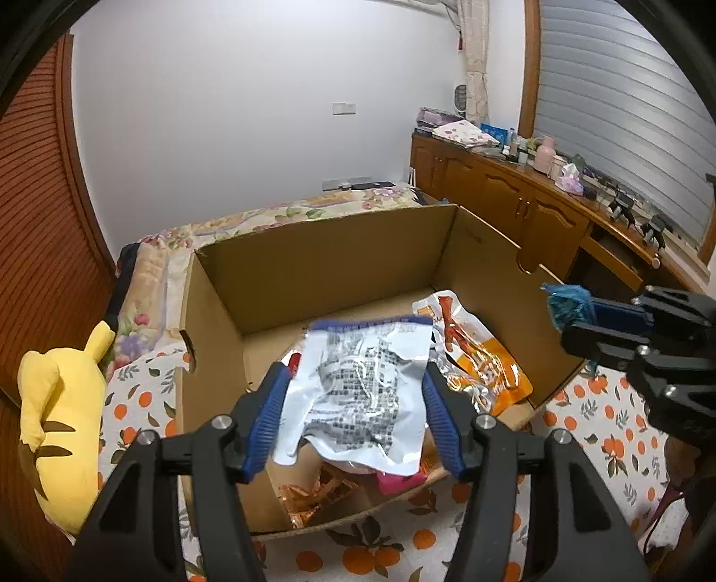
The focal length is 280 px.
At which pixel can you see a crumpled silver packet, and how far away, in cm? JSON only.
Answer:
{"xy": [363, 390], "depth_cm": 10.4}

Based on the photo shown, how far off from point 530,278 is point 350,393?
22.9cm

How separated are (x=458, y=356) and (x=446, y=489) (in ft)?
0.467

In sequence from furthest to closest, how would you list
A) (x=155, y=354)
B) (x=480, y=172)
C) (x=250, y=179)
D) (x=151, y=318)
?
(x=250, y=179)
(x=480, y=172)
(x=151, y=318)
(x=155, y=354)

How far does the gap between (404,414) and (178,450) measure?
0.083 m

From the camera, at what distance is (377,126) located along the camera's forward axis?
1840mm

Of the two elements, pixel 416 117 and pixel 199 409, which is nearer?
pixel 199 409

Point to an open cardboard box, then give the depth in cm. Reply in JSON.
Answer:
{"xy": [322, 269], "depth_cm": 29.7}

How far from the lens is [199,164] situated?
1.496m

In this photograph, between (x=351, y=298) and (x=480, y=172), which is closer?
(x=351, y=298)

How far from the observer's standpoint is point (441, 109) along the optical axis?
187.6 cm

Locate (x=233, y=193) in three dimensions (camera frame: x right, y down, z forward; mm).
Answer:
(-878, -751, 1747)

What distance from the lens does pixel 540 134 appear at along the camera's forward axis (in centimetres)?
131.5

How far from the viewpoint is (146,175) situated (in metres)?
1.339

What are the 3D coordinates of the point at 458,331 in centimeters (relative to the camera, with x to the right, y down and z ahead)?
(11.8, 3.9, 30.0)

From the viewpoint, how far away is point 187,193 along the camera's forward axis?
5.180ft

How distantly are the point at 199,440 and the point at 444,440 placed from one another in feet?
0.248

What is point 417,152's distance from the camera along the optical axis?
1.978 m

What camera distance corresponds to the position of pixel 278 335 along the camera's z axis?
1.027ft

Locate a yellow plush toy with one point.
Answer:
(58, 403)
